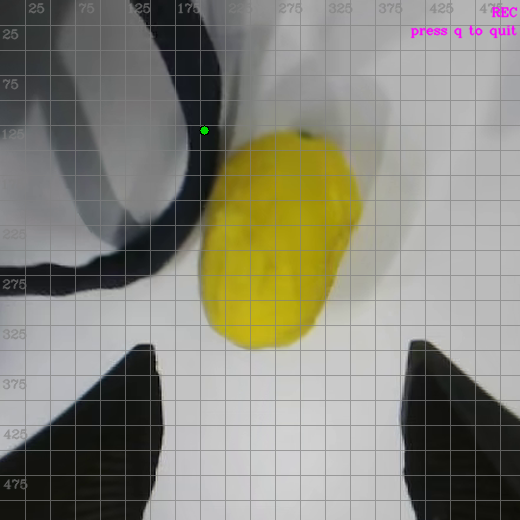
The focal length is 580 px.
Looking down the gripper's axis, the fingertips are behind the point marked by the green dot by 0.14 m.
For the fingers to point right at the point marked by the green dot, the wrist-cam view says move up.
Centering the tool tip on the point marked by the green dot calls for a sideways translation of 0.03 m left.
